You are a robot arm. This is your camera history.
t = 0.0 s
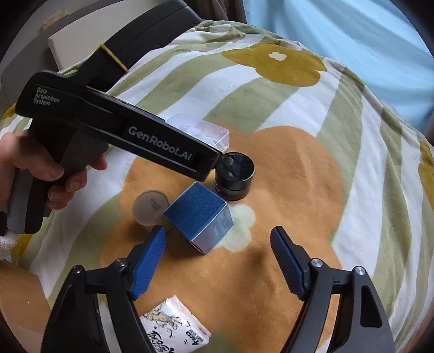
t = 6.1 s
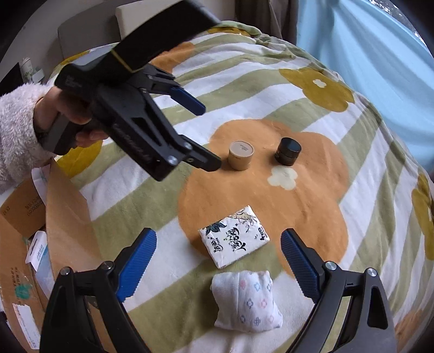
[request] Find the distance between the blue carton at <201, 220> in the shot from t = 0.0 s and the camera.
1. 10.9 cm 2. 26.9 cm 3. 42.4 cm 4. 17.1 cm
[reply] 1
